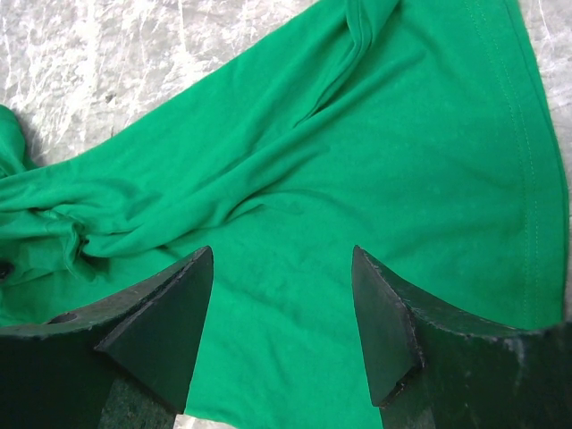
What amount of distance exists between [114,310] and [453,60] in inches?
10.05

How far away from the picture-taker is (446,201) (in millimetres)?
240

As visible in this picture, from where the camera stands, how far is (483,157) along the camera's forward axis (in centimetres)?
23.3

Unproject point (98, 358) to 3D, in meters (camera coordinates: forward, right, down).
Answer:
(0.064, -0.036, 0.027)

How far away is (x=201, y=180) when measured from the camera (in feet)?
0.948

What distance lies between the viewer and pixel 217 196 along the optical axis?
27.6cm

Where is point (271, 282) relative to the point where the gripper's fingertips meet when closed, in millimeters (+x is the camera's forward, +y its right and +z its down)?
(128, -12, 37)

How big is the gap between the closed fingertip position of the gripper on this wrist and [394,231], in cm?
12.7

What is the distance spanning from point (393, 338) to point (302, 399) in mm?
214

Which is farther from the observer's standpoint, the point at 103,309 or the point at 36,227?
the point at 36,227

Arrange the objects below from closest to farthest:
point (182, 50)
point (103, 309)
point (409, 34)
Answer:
point (103, 309)
point (409, 34)
point (182, 50)

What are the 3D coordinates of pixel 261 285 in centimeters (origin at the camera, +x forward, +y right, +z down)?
(28.0, -2.5, 5.8)

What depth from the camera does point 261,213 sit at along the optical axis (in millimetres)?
283

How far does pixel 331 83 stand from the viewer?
259 mm

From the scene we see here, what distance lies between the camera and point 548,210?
21.9 centimetres

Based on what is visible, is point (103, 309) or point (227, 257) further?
point (227, 257)

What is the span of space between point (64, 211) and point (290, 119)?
0.717ft

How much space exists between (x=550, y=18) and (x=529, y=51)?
24 mm

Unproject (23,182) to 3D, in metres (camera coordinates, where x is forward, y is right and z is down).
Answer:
(0.331, -0.257, -0.029)

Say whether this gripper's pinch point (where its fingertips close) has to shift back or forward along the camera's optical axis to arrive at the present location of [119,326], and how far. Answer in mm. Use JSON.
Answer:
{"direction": "back", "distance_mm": 77}

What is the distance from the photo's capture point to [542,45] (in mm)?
226

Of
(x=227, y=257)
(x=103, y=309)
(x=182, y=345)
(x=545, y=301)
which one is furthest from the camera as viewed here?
(x=227, y=257)

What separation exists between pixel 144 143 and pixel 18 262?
0.169 metres

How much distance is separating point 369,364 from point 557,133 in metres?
0.206

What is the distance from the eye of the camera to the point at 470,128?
9.31 inches

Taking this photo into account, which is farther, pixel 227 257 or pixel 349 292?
pixel 227 257

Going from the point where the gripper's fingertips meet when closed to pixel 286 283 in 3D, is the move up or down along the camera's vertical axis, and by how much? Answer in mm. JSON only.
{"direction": "down", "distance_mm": 37}
